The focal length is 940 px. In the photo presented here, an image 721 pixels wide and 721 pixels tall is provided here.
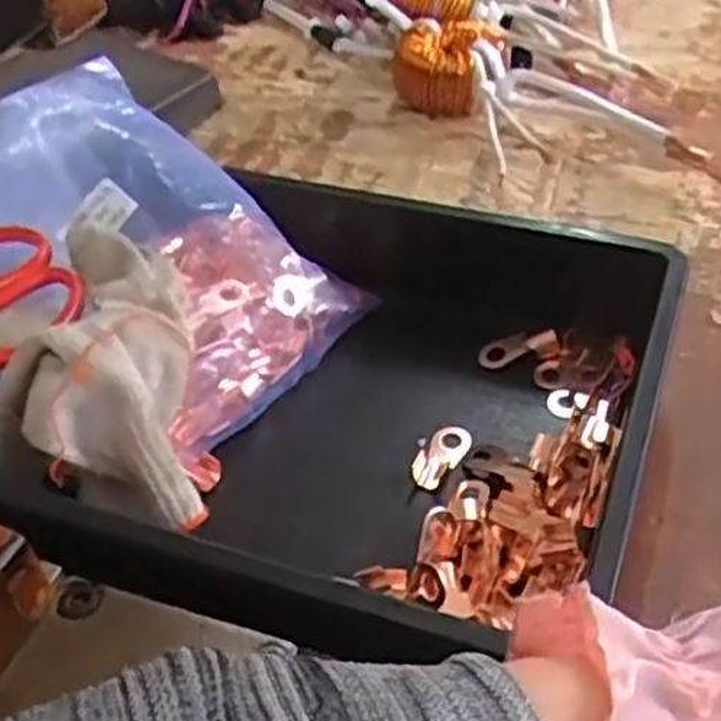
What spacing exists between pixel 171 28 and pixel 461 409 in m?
0.507

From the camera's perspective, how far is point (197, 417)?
0.456 meters

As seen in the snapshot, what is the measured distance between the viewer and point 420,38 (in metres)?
0.690

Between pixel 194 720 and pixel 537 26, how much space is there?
0.629m

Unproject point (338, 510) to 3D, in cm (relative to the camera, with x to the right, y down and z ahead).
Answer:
(-1.1, 7.2, 44.7)

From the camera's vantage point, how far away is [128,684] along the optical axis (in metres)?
0.211

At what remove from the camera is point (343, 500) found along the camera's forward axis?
45.1 centimetres

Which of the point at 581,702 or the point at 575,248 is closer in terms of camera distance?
the point at 581,702

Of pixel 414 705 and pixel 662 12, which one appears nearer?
pixel 414 705

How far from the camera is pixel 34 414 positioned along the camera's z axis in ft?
1.271

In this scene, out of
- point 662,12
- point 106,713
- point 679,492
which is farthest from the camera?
point 662,12

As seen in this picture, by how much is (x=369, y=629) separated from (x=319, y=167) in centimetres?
39.7

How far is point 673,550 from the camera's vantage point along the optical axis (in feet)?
1.354

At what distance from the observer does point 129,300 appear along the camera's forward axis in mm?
443

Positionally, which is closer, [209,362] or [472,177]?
[209,362]

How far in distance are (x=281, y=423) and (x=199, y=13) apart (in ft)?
1.555

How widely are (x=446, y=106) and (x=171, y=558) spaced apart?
1.446 ft

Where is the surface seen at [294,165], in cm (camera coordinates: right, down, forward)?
(-4.6, -13.7, 66.5)

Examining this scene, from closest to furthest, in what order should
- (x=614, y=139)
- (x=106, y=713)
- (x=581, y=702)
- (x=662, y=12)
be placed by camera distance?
(x=106, y=713), (x=581, y=702), (x=614, y=139), (x=662, y=12)

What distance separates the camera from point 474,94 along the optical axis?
669 millimetres

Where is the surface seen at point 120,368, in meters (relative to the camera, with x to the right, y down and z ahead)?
(-0.098, 0.003, 0.389)

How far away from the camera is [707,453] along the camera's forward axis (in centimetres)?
45.1

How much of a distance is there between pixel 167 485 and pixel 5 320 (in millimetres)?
128
